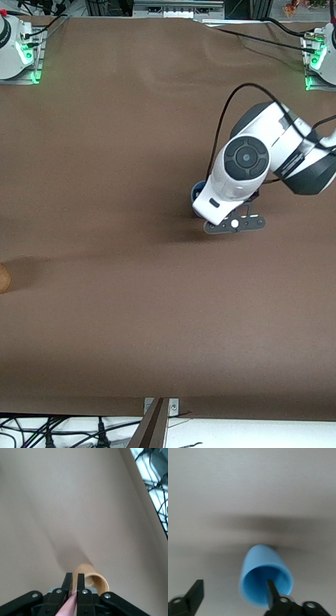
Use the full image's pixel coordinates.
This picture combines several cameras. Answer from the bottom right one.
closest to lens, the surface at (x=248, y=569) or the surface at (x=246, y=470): the surface at (x=248, y=569)
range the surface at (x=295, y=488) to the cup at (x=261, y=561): 0.151 m
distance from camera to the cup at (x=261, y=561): 0.212 m
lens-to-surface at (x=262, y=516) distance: 0.273 m
